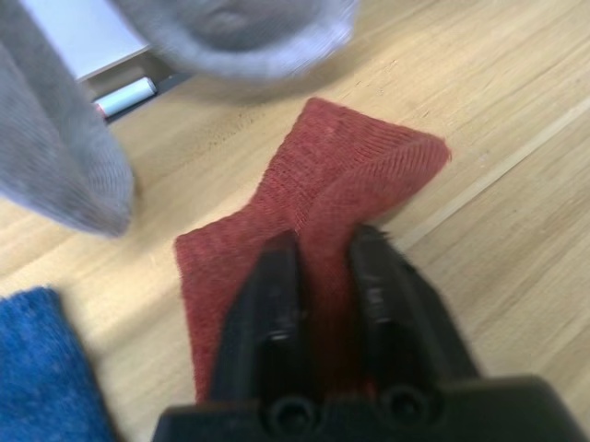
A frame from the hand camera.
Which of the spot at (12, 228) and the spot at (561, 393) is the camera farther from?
The spot at (12, 228)
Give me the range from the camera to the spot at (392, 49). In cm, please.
About 18 centimeters
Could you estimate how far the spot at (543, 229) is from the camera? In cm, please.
About 14 centimeters
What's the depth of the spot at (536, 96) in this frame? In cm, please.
About 17 centimeters
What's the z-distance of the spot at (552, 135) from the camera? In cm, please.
About 16 centimeters
